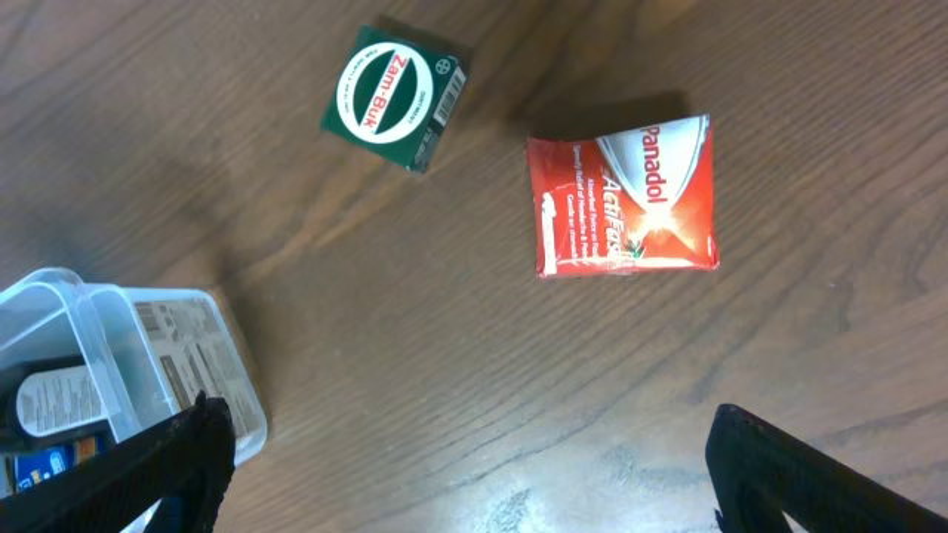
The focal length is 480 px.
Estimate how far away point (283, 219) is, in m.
0.302
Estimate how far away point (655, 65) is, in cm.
25.3
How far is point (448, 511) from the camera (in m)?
0.273
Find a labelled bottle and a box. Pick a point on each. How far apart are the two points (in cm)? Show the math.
Labelled bottle: pixel (51, 404), depth ≈ 26.3 cm
Box: pixel (403, 80), depth ≈ 25.8 cm
Offset in the image plane ≈ 26.4 cm
Depth offset = 26.3 − 25.8 = 0.5 cm
Total distance = √(offset in the image plane² + depth offset²) = √(26.4² + 0.5²) = 26.4 cm
